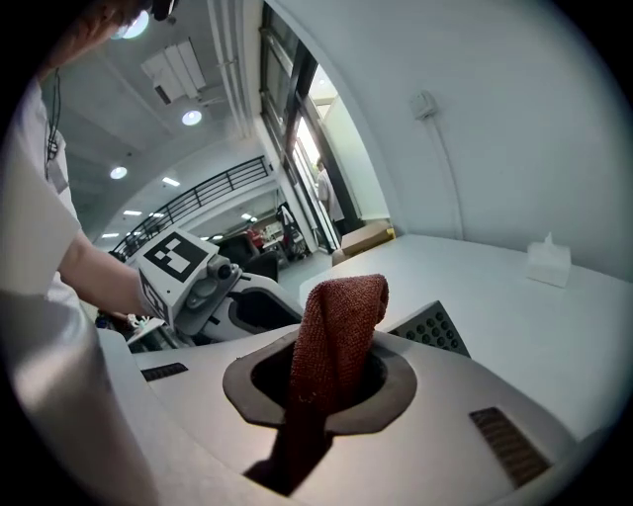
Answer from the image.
Measured from the camera, pixel (215, 160) is 12.7 feet away.
Between pixel (414, 223) and pixel (341, 140), the one that lies farther from the camera is pixel (341, 140).
The straight-line distance between pixel (341, 140) and pixel (286, 249) is 9.8 feet.
Pixel (219, 201) appears at a camera distance of 13.2 feet.
Seen from the camera, pixel (281, 186) lies at a depth of 12.1 feet.
Between pixel (281, 186) and pixel (215, 160), the distance is 9.1 feet.
Measured from the camera, pixel (286, 249) is 12.6 feet away.
